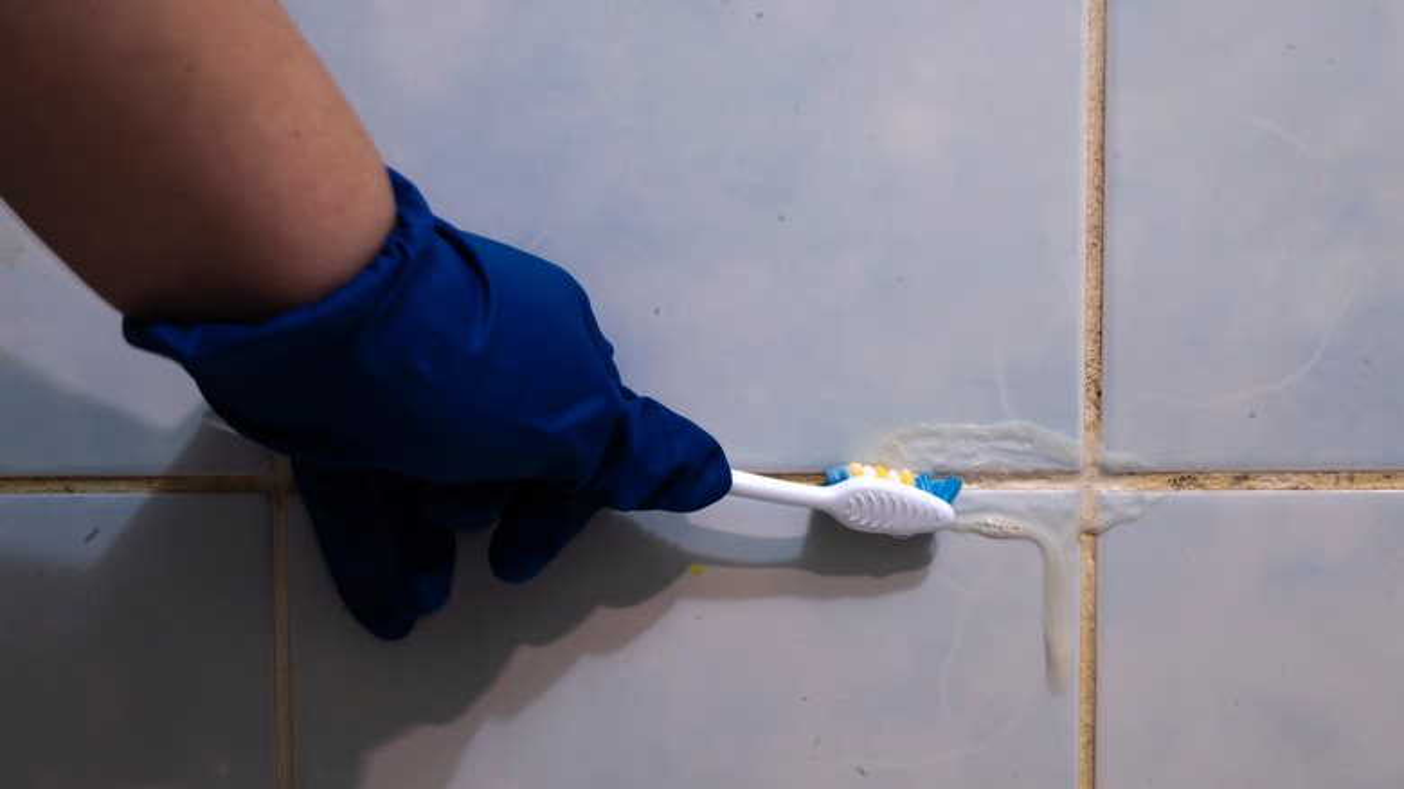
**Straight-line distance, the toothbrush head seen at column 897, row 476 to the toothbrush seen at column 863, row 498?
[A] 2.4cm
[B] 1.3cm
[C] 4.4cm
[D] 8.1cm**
[B] 1.3cm

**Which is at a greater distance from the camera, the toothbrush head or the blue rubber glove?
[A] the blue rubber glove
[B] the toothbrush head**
[B] the toothbrush head

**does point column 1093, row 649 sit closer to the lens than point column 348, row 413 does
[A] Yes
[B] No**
[B] No

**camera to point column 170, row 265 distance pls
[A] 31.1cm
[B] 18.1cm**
[B] 18.1cm

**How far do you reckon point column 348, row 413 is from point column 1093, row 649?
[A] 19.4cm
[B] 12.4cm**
[A] 19.4cm

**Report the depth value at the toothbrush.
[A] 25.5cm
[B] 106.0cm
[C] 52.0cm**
[A] 25.5cm

